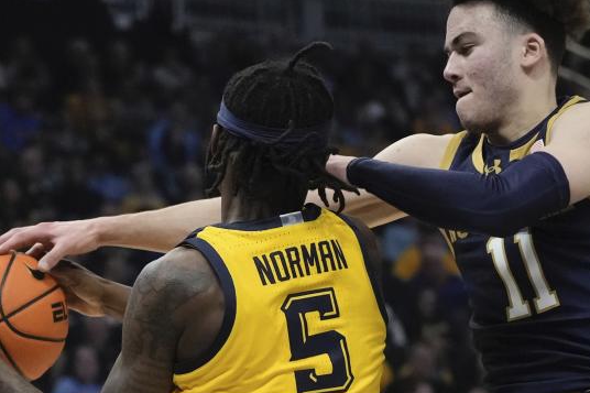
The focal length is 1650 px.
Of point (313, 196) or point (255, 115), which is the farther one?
point (313, 196)

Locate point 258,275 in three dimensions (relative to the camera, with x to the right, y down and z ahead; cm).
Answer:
(-9, 19, 392)

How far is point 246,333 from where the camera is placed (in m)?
3.88

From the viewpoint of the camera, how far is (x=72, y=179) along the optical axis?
13967 millimetres

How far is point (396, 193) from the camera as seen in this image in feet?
14.0

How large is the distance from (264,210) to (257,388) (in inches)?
18.8

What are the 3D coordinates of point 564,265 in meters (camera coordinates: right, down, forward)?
(0.75, 0.19, 4.58)

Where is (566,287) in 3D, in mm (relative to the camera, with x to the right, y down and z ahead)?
(755, 254, 4567)

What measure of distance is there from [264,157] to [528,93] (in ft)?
3.33

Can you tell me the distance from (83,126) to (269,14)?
503 centimetres

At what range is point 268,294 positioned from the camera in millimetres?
3911

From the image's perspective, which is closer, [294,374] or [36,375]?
[294,374]

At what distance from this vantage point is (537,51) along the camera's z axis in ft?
15.7

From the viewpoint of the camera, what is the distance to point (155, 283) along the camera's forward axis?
390 cm

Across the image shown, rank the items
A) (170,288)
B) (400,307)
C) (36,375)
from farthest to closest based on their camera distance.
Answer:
(400,307), (36,375), (170,288)

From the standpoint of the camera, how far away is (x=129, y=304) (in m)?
3.95

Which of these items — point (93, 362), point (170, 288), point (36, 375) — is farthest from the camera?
point (93, 362)

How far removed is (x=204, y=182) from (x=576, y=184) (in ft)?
3.25

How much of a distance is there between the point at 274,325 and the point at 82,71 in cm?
1292

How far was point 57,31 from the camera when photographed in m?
17.9

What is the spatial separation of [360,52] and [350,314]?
15540 mm

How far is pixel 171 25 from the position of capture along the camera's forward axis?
19.0 meters
